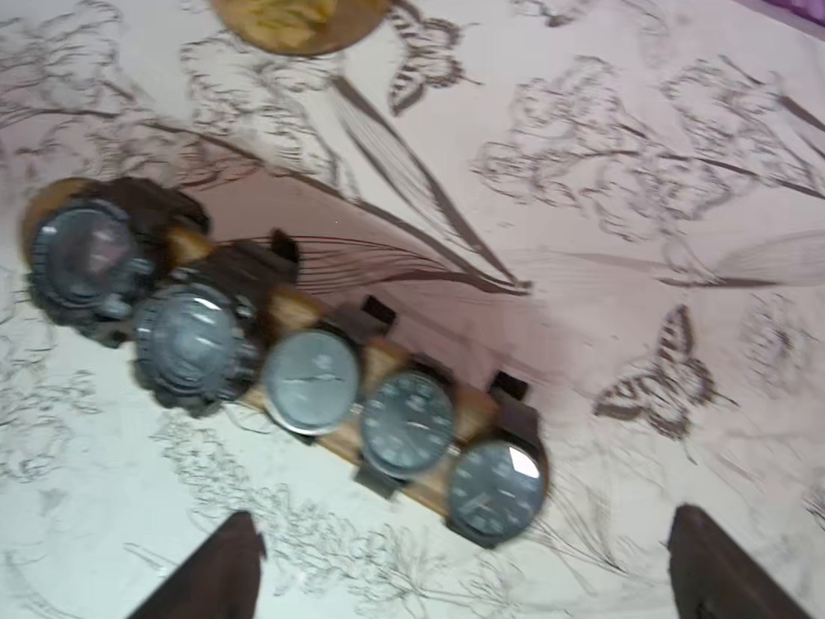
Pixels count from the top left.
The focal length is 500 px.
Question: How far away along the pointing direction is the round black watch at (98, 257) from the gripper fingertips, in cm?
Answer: 11.7

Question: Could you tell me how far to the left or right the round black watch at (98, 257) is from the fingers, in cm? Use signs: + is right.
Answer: -14.9

